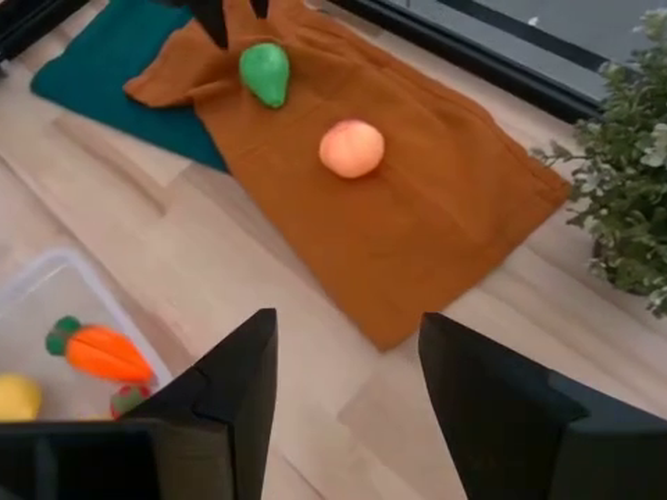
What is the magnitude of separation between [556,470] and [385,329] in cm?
30.4

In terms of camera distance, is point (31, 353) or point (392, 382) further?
point (31, 353)

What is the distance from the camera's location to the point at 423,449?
1.089 ft

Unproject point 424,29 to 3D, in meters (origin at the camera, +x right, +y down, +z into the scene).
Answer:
(0.095, -0.232, 0.484)

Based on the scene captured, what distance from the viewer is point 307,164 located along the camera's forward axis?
0.432 meters

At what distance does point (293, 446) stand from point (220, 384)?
0.980 feet

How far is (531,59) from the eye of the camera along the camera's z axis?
0.460m

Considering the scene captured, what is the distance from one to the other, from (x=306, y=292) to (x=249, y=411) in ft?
1.042

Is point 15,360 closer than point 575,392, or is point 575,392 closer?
point 575,392

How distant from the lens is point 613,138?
10.23 inches

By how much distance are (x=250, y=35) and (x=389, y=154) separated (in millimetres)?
203

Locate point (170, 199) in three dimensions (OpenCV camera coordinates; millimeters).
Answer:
(-161, -50, 435)

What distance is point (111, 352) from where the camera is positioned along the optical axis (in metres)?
0.337

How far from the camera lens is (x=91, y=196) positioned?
0.443 m

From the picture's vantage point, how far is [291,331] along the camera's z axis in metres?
0.374

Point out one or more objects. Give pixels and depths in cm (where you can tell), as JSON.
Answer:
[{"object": "apple", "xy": [353, 147], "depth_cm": 39.2}, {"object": "tiny strawberry", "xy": [129, 403]}]

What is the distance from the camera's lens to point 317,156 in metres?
0.435

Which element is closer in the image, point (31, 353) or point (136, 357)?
point (136, 357)
